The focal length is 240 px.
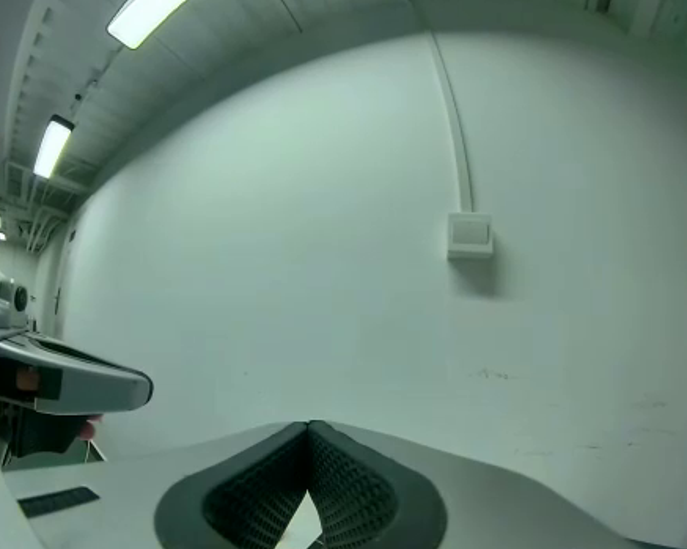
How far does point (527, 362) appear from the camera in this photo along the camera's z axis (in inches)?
15.47

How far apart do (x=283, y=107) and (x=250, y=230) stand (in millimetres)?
508

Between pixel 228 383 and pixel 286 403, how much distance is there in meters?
0.207

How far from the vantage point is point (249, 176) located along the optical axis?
0.759 metres

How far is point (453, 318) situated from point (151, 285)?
1.124m

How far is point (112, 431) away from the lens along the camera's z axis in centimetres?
78.6

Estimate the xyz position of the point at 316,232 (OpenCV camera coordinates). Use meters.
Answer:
(-0.067, -0.110, 0.612)

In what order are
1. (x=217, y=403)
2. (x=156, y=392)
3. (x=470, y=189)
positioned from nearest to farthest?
1. (x=470, y=189)
2. (x=217, y=403)
3. (x=156, y=392)

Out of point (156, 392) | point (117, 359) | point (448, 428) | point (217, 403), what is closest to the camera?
point (448, 428)

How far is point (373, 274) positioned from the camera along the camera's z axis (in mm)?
536

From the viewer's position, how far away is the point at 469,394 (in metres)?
0.411

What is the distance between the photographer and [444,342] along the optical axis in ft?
1.490

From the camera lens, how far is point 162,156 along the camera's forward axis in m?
1.111

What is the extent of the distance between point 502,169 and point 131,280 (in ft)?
5.000

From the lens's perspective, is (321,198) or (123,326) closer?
(321,198)

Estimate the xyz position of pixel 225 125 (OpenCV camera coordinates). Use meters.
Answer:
(-0.498, -0.687, 0.915)

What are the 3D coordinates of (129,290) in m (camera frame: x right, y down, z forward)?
(-1.076, 0.044, 0.922)

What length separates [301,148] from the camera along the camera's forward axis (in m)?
0.707

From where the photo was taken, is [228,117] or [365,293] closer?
[365,293]

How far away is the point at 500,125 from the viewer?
1.725 feet

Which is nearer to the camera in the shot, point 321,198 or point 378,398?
point 378,398

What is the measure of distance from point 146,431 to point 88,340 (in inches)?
41.99

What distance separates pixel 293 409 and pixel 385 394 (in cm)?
23.3
